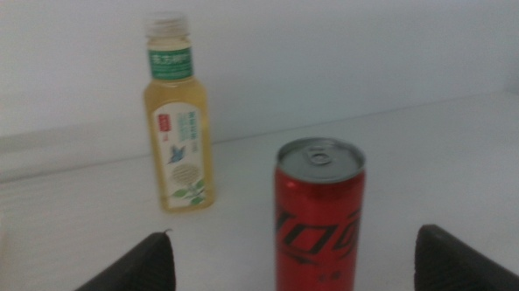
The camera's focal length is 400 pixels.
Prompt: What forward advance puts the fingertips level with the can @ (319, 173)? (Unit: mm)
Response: Around 117 mm to go.

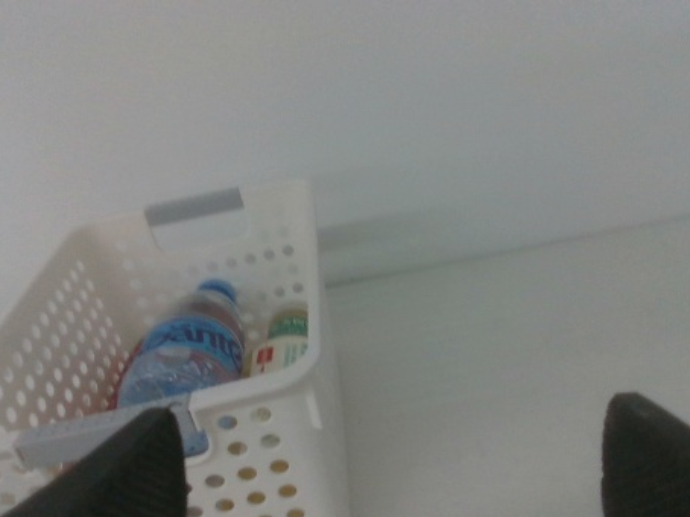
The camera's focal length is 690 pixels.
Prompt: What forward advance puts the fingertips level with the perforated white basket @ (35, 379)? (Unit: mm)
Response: Around 273 mm to go.

